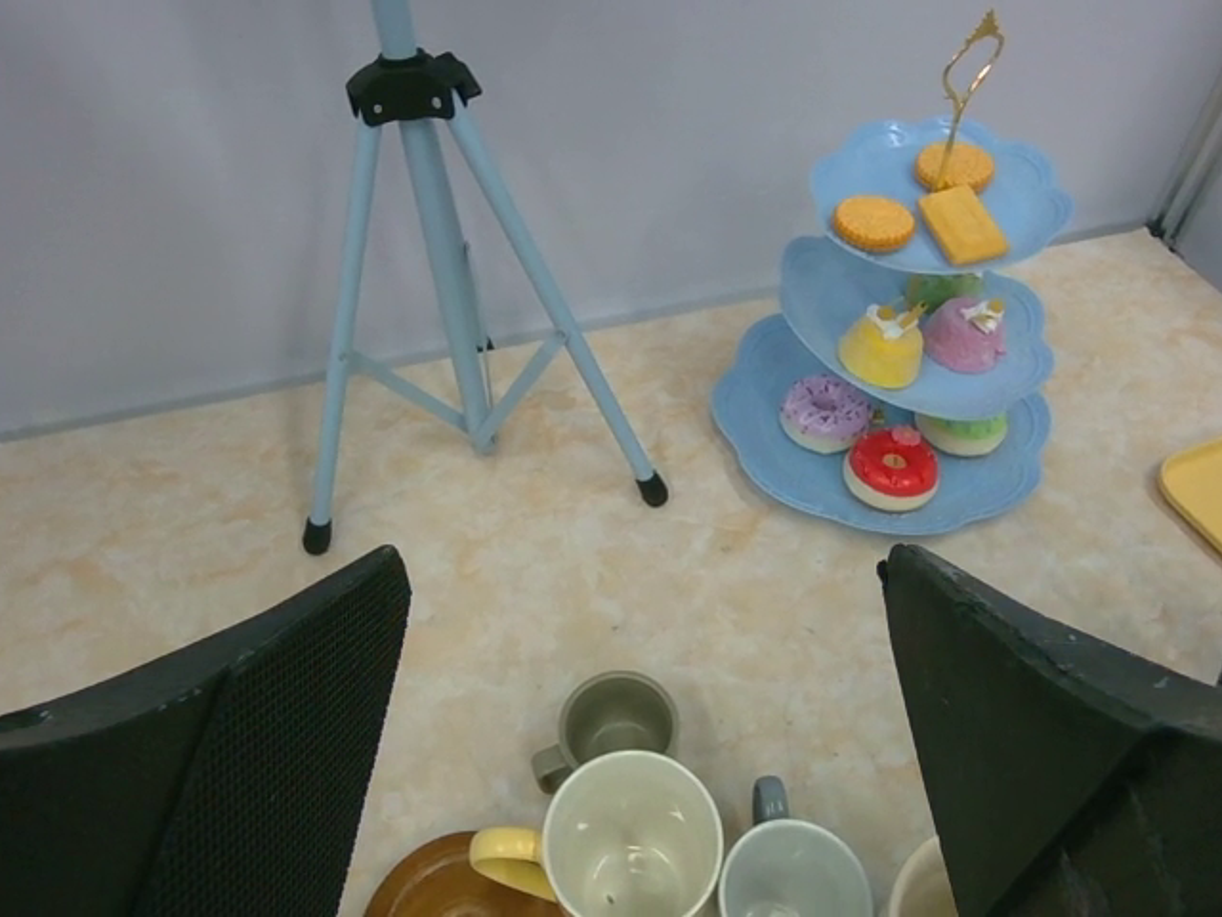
To carry something from the yellow cake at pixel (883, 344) over to the yellow mug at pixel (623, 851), which direction in the camera image does the arm travel, right or left?

left

If the camera pans left, will the red doughnut drift toward the middle of the frame?

no

For a vector drawn from the red doughnut to the yellow mug in image coordinates, does its horizontal component point left or right?

left

